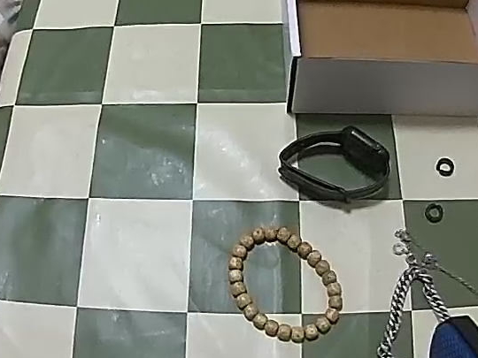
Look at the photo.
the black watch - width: 0.076 meters.
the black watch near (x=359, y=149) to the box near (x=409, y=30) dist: 0.145 meters.
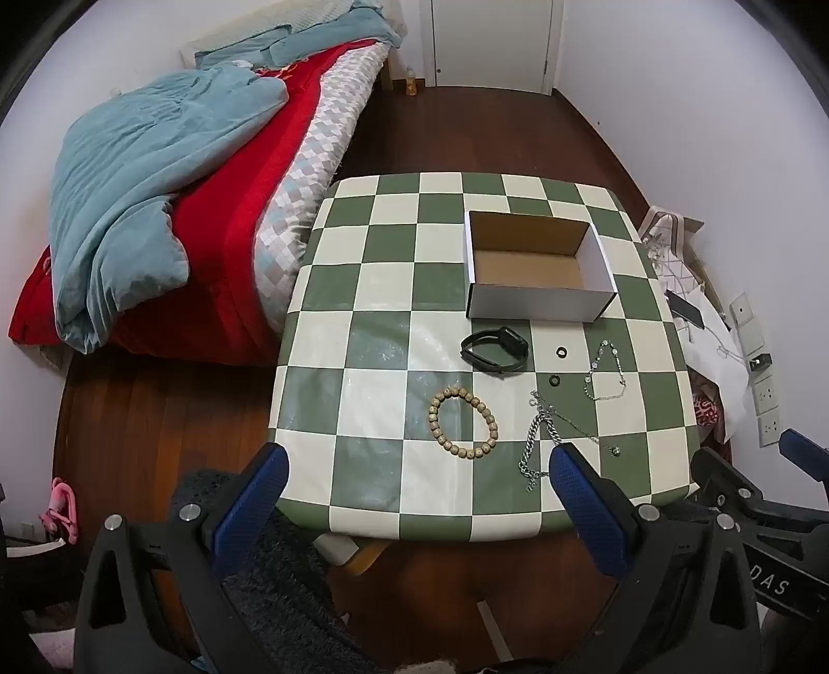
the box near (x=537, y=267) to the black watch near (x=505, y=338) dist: 0.142 meters.
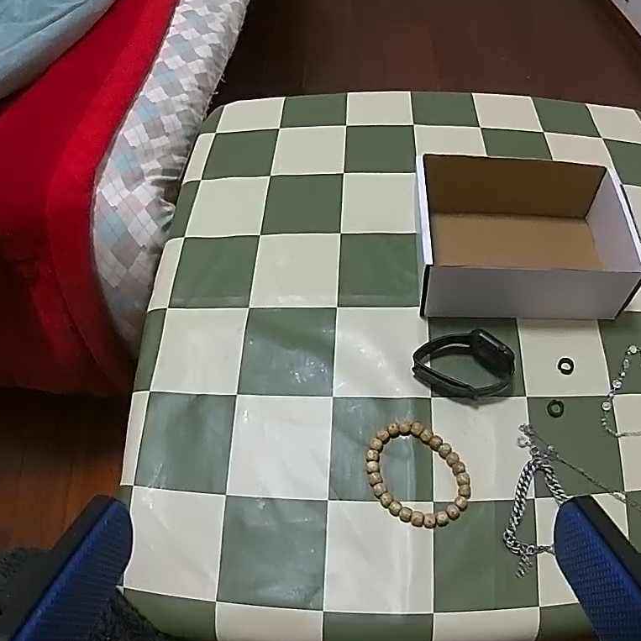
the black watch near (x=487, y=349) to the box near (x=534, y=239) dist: 0.146 meters.
